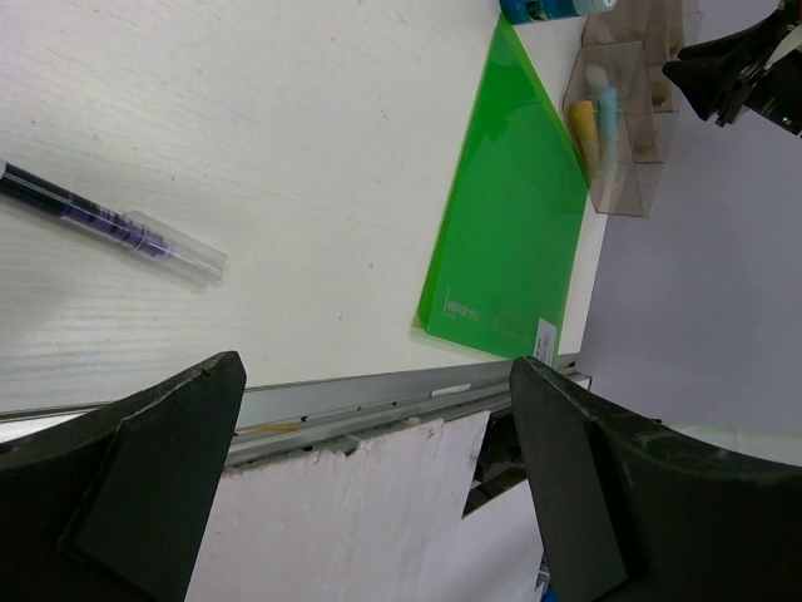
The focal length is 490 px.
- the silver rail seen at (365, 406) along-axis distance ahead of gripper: 3.0 in.
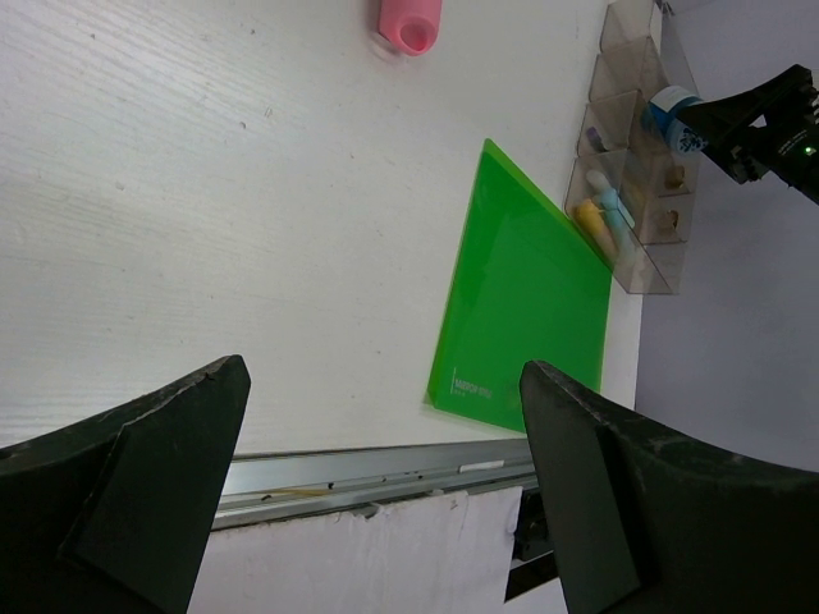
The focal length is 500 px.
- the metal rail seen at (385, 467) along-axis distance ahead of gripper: 2.8 in.
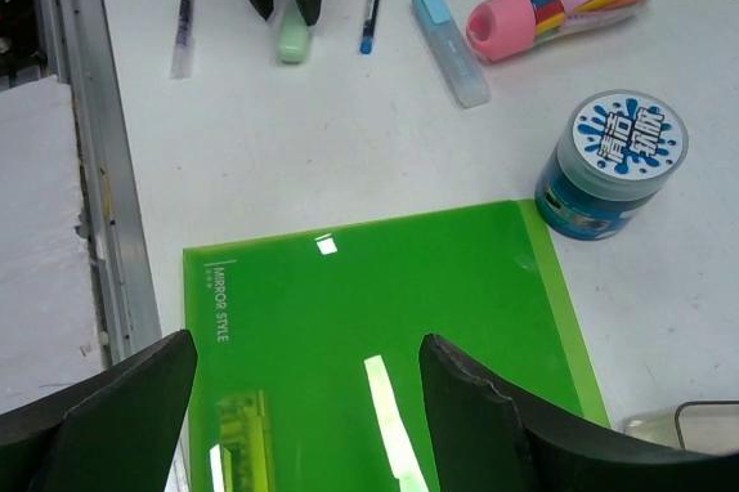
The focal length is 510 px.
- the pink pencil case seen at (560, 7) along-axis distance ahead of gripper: 12.0 in.
